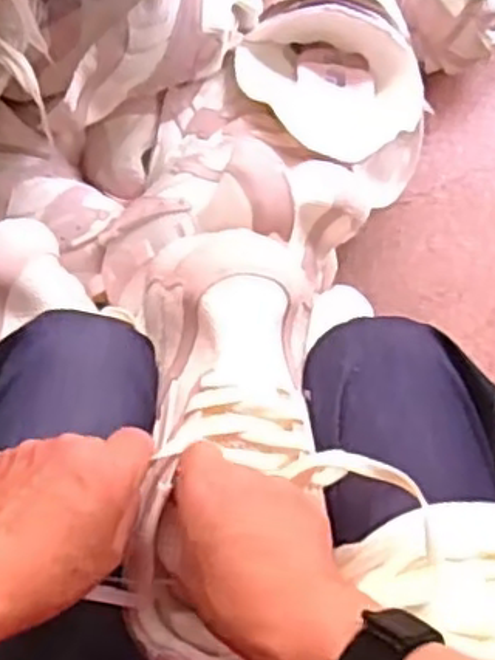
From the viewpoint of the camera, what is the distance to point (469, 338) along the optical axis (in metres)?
0.946

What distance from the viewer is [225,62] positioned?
0.877 metres

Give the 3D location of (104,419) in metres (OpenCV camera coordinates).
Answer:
(-0.077, 0.048, 0.479)

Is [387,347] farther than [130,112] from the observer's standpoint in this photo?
No

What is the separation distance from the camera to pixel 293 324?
517 millimetres

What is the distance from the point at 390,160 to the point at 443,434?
1.543 feet

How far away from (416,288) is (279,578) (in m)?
0.625

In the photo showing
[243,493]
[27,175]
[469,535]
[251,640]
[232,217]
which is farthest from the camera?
[27,175]

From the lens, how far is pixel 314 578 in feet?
1.254

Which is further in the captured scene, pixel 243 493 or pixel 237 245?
pixel 237 245

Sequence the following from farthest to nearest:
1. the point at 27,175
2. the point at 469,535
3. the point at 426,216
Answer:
the point at 426,216
the point at 27,175
the point at 469,535

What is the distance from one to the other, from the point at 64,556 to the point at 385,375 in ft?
0.710

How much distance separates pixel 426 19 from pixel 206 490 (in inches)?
27.47

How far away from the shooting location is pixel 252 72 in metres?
0.877

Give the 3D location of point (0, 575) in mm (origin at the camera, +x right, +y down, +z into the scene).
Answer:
(-97, 96, 351)

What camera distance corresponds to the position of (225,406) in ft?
1.526

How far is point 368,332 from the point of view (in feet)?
1.731

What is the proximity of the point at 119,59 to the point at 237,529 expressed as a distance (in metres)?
0.528

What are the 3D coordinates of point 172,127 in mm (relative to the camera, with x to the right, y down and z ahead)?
(-73, -196, 855)

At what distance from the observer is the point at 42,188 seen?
0.831 m

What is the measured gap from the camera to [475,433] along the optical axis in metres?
0.524

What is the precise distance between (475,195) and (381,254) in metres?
0.132

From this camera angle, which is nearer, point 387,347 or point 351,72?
point 387,347
